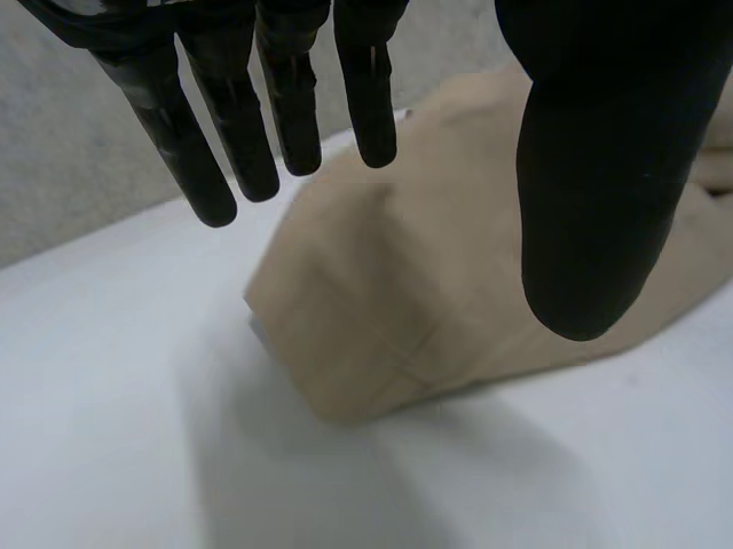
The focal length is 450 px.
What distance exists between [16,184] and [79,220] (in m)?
0.075

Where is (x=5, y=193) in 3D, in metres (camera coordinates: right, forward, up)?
(-0.437, 0.537, 0.102)

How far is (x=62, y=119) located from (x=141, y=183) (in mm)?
111

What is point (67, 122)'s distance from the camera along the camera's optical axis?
54.4 centimetres

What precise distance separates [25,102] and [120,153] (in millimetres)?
108

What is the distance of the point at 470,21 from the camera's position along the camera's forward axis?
759 millimetres

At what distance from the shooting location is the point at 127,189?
59.7 cm

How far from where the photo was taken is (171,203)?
609mm

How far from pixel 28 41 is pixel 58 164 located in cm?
13.5

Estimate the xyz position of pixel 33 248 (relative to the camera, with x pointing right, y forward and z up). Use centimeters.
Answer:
(-42.6, 56.8, 3.8)

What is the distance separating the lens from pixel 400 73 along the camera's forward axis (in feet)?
2.395

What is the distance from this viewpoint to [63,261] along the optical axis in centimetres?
49.5

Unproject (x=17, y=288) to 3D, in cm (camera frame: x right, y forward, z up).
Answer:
(-35.2, 44.8, -1.1)

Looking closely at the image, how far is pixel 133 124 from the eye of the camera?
0.575 m

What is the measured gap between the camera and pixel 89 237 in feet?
1.879

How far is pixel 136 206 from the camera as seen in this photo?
60.9 centimetres

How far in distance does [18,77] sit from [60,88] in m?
0.039
